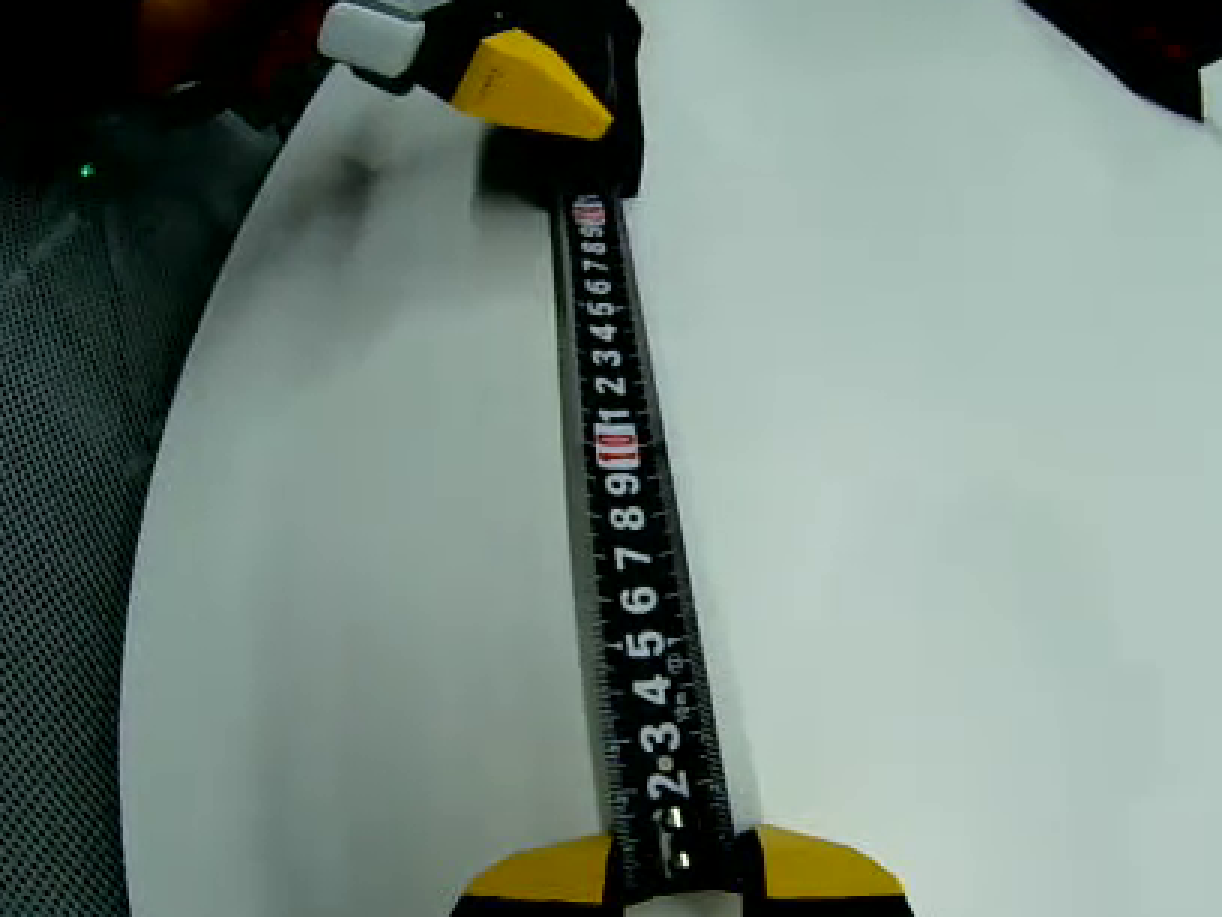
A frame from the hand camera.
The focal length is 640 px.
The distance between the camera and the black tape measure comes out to 0.10 m.
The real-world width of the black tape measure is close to 0.02 m.
